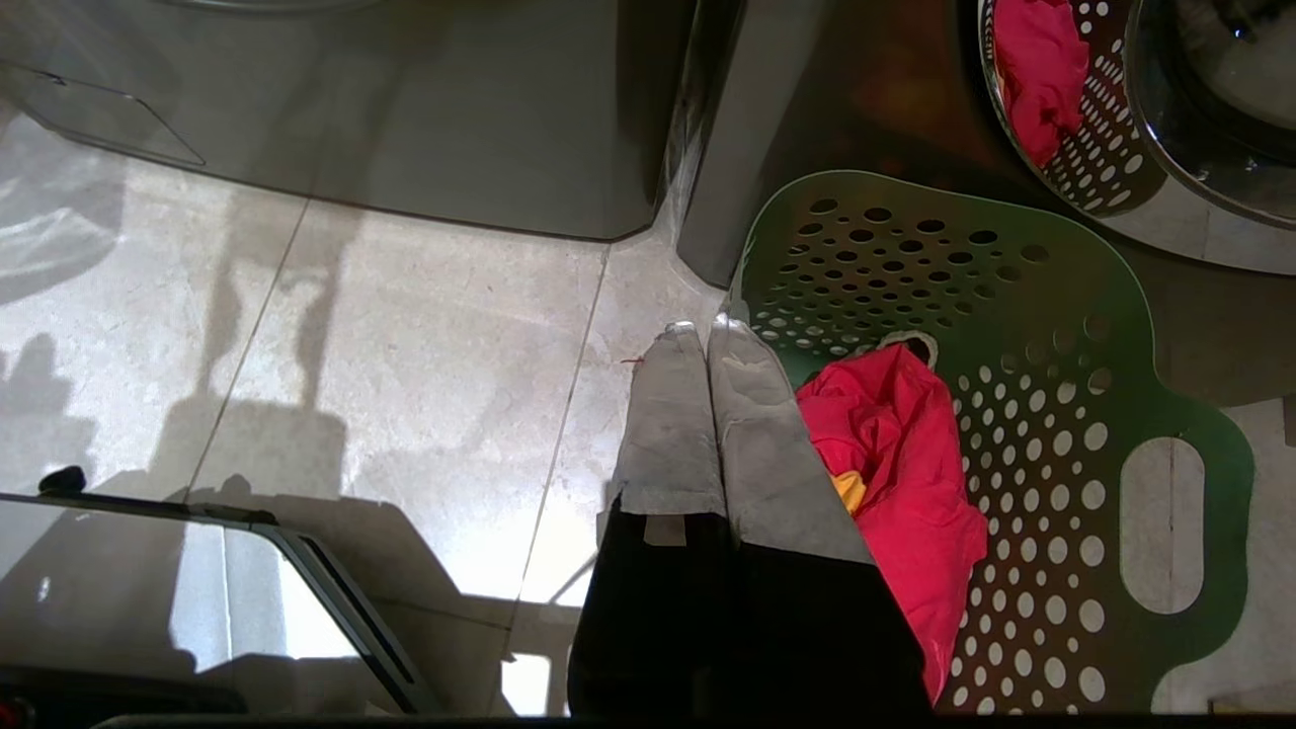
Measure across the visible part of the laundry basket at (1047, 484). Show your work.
Actual size ≈ 33.1 cm
Edge pixels: (887, 178), (1155, 690)
Size in pixels = √((1155 − 887)² + (690 − 178)²) = 578 px
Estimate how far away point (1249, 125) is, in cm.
35.6
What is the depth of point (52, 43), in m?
0.52
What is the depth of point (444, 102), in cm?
51.2
